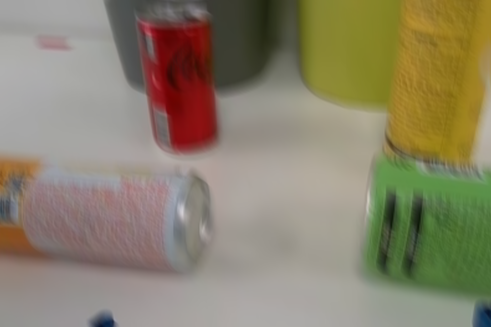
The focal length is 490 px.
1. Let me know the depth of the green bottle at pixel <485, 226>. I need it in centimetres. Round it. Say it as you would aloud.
twenty-three centimetres
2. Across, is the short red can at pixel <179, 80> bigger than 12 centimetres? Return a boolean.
false
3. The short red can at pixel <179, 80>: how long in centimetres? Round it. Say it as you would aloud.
eleven centimetres
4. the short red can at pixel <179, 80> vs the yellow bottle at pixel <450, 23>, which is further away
the short red can
